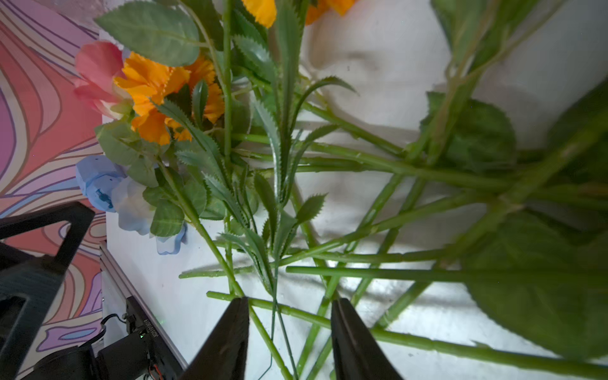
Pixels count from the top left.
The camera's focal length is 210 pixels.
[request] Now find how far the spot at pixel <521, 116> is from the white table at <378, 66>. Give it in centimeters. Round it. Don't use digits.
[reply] Seven centimetres.
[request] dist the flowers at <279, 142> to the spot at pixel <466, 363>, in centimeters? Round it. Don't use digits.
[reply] Fifteen centimetres.
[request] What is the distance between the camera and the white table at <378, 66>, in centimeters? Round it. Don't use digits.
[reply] Twelve centimetres.
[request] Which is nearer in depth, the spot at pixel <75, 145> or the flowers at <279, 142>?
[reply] The flowers at <279, 142>.
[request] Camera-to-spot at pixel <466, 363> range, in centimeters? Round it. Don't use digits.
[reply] Eleven centimetres.
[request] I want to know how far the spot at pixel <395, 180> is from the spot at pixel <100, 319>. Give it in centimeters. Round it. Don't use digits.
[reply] Eighty-one centimetres.
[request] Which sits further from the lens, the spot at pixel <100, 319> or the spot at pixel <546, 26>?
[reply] The spot at pixel <100, 319>.
